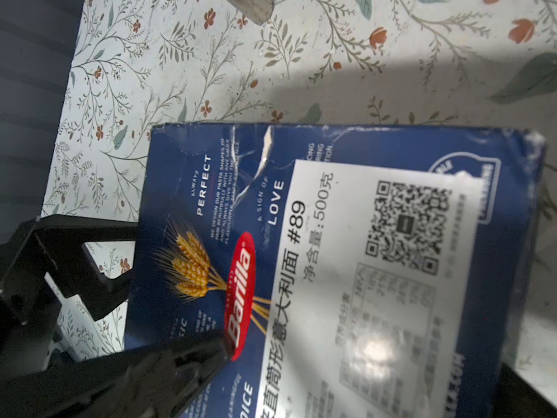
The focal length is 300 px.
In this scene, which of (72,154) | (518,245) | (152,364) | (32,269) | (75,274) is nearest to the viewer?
(518,245)

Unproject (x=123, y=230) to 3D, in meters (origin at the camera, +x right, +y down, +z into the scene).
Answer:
(-0.091, 0.011, 0.199)

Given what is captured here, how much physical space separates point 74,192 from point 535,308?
0.495 meters

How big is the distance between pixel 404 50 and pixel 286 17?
102mm

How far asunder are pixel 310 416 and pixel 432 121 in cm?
14.4

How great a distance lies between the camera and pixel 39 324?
0.176 metres

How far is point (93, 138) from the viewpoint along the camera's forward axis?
0.414m

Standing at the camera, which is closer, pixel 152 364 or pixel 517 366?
pixel 152 364

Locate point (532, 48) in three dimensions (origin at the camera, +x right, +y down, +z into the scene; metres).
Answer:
(0.124, -0.074, 0.128)

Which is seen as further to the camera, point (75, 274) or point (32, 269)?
point (75, 274)

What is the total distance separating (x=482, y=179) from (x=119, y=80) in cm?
41.4

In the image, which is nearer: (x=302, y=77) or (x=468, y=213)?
(x=468, y=213)

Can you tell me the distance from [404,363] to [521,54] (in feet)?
0.490

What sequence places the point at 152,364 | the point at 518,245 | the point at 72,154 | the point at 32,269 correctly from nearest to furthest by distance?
1. the point at 518,245
2. the point at 152,364
3. the point at 32,269
4. the point at 72,154

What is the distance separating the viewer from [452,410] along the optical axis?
0.233 ft

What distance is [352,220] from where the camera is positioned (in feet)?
0.305

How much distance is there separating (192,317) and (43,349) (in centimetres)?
8.3

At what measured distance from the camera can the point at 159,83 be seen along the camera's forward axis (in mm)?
330

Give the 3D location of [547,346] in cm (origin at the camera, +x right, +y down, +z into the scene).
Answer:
(12.2, 5.9, 12.3)

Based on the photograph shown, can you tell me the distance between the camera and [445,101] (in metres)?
0.154

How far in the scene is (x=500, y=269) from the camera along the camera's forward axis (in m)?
0.065

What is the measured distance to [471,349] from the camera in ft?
0.225

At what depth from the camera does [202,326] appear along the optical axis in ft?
0.490
